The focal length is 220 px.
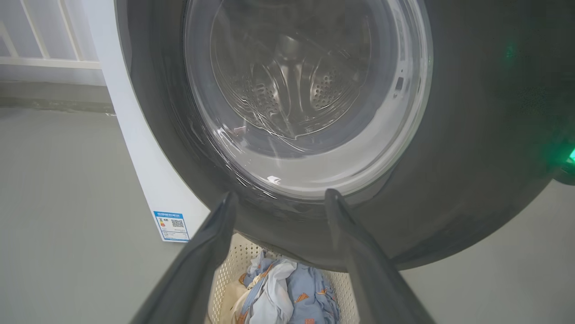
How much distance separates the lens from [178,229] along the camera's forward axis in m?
0.526

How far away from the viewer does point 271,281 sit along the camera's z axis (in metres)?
0.420

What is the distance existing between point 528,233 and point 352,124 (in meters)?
0.830

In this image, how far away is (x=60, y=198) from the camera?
649mm

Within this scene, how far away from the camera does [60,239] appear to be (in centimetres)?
54.2

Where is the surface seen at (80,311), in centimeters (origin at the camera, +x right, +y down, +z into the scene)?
(-41.2, 30.7, 42.0)

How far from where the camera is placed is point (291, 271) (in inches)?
17.97

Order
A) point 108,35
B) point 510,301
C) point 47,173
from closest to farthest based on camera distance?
point 108,35
point 510,301
point 47,173

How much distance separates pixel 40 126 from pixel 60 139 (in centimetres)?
19.3

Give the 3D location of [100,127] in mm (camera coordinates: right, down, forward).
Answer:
(-868, -140, 1011)

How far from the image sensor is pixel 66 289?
17.70 inches

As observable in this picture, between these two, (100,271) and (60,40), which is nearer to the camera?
(100,271)

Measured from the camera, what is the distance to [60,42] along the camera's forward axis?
1009mm

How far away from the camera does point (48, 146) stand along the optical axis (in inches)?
33.48

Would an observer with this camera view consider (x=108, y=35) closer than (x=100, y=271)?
Yes

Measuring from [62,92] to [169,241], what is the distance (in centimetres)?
117.7

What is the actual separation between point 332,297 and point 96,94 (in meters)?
1.454

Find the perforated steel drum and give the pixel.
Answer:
[288,94]
